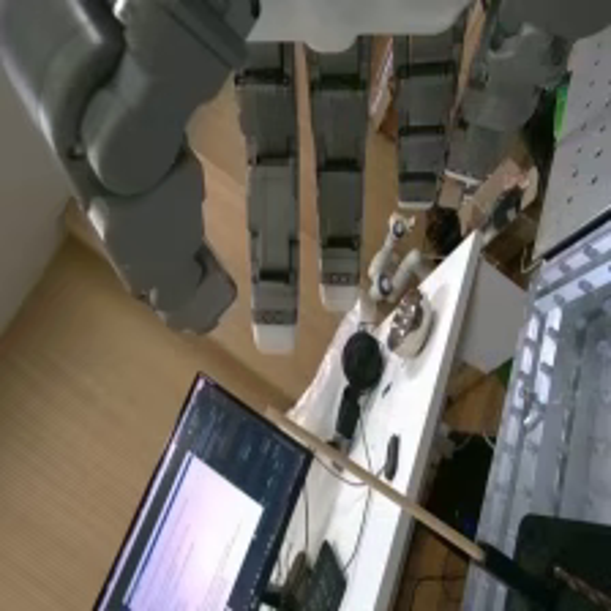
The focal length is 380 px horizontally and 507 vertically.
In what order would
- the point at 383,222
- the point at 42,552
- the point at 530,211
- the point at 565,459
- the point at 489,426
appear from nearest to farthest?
the point at 565,459, the point at 489,426, the point at 530,211, the point at 42,552, the point at 383,222

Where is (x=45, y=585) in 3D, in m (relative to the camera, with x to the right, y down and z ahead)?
(-1.537, 1.232, 2.159)

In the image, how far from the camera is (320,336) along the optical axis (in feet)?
8.603

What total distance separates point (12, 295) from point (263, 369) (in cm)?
154.5

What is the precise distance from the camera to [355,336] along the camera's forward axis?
0.967m

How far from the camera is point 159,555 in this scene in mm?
843

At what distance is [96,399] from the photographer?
2.416m

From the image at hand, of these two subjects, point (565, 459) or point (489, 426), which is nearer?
point (565, 459)

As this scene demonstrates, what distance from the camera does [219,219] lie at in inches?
107.42

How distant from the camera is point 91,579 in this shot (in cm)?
220.8

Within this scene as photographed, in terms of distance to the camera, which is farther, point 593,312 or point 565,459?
point 593,312

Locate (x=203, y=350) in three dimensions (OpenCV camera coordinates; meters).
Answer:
(-0.745, 0.245, 2.623)

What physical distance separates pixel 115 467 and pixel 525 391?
102.31 inches

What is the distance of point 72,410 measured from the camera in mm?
2375

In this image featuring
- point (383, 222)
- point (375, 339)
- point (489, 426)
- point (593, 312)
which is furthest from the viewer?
point (383, 222)

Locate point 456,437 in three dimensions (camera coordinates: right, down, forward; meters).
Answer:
(0.396, 0.271, 1.000)

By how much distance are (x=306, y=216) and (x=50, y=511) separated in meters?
2.321

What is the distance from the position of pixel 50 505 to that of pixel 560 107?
10.282 feet

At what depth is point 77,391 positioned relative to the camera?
2403 millimetres

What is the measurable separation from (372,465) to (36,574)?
2.415 metres

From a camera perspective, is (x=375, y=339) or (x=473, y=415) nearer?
(x=375, y=339)

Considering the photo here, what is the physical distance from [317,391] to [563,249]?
2.368 feet

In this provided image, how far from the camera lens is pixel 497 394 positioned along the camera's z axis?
170.5 cm
